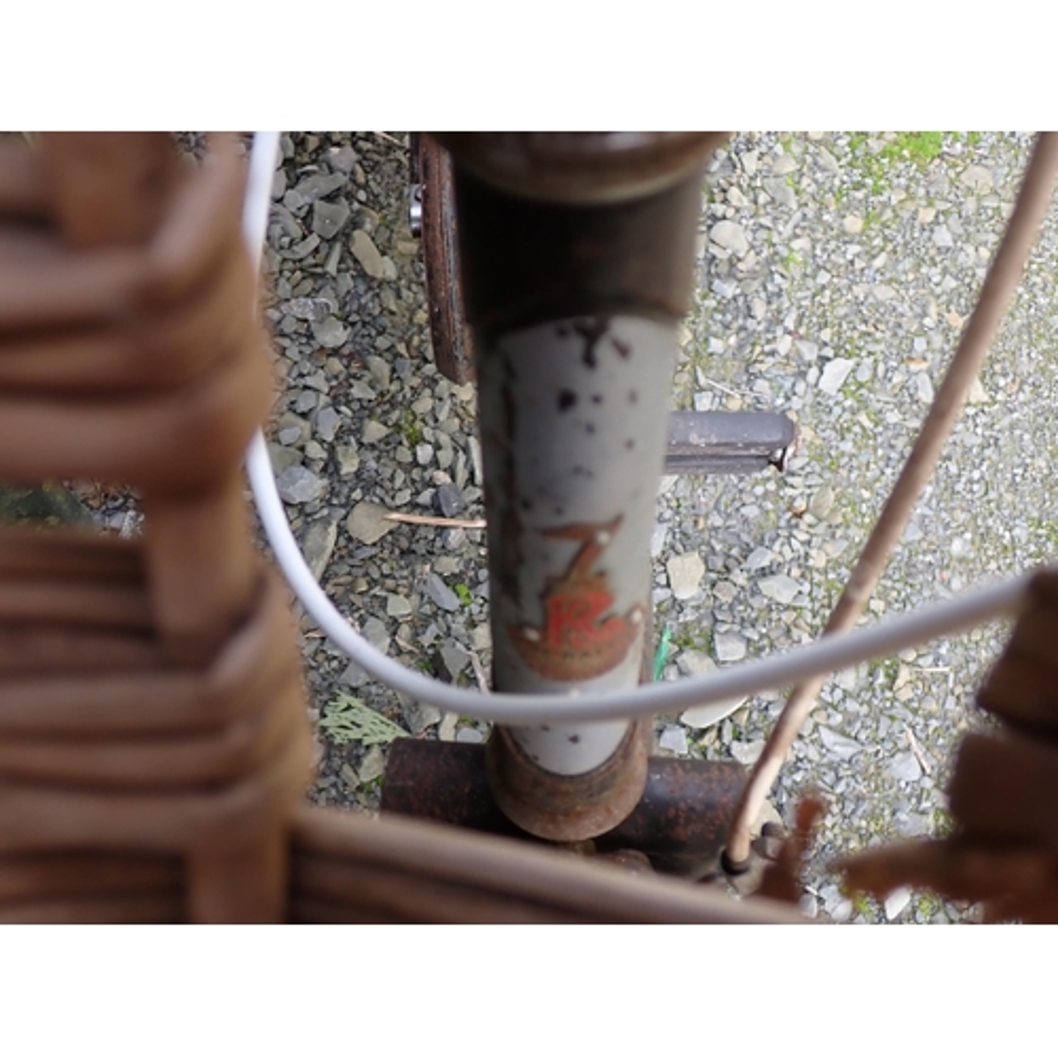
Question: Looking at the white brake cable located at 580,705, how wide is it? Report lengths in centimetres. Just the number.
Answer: 0.5

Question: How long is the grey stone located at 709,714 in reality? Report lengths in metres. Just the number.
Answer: 0.040

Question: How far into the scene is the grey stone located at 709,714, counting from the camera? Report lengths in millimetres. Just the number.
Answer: 936

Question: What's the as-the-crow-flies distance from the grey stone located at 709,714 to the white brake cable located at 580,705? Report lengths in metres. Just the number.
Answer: 0.586

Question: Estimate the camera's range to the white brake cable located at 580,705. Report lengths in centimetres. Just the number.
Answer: 36.2

